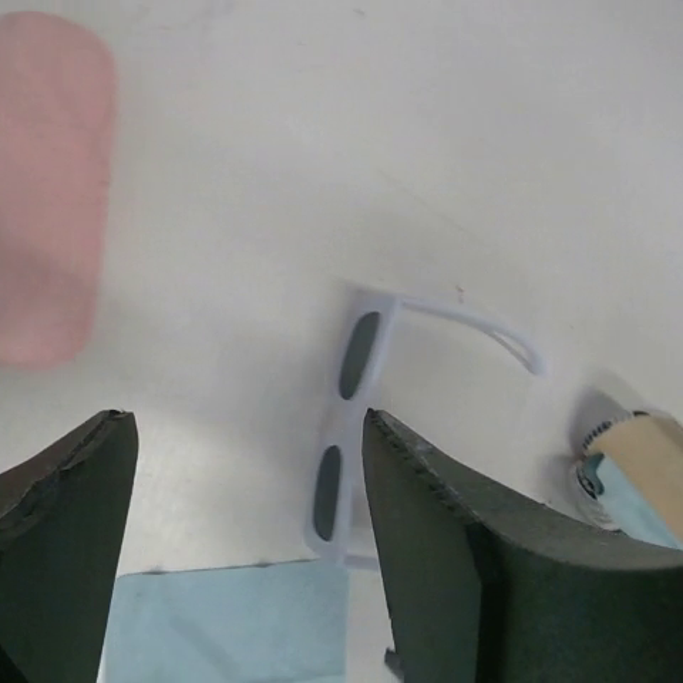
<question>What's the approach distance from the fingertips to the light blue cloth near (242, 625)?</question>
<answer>1.8 cm.</answer>
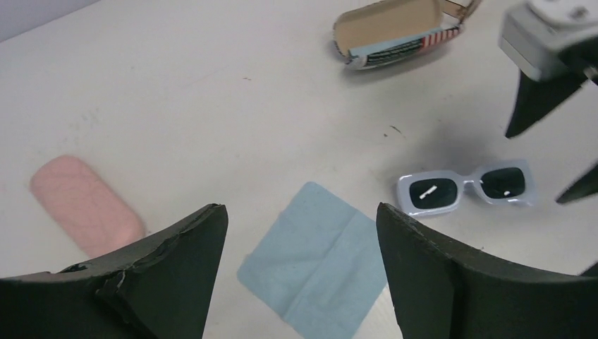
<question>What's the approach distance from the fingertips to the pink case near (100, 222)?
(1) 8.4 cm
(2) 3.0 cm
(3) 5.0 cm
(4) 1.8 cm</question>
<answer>1</answer>
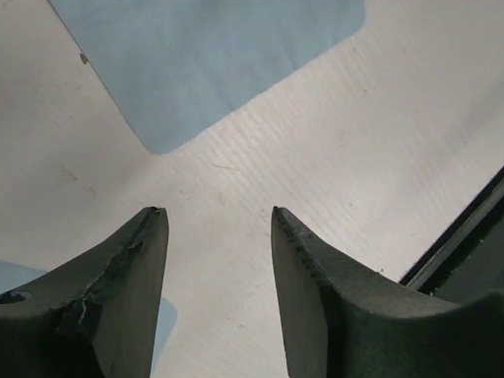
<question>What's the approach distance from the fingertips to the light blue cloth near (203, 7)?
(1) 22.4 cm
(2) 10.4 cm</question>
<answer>2</answer>
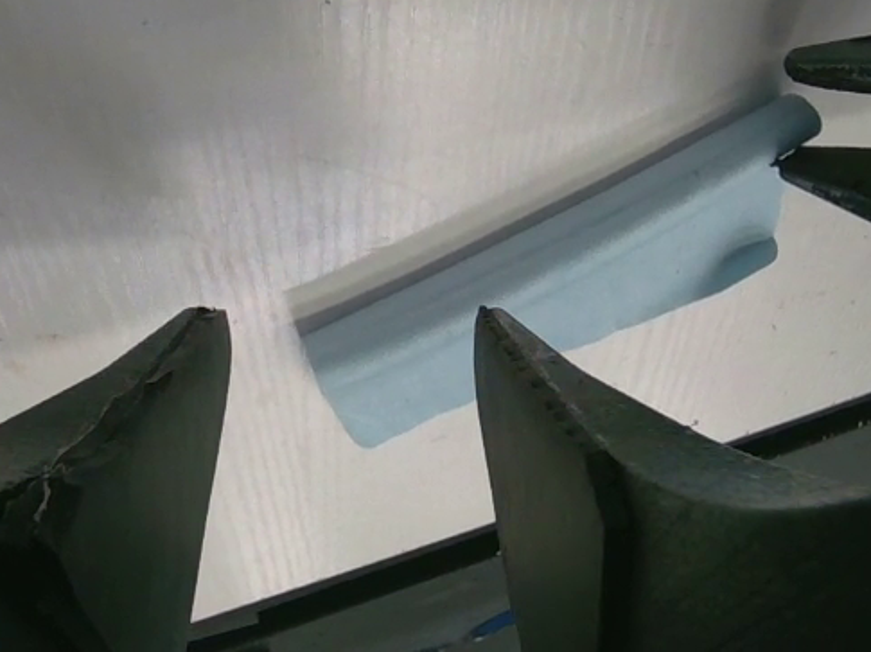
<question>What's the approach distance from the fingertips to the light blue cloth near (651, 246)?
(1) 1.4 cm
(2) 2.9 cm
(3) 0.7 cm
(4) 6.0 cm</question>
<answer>4</answer>
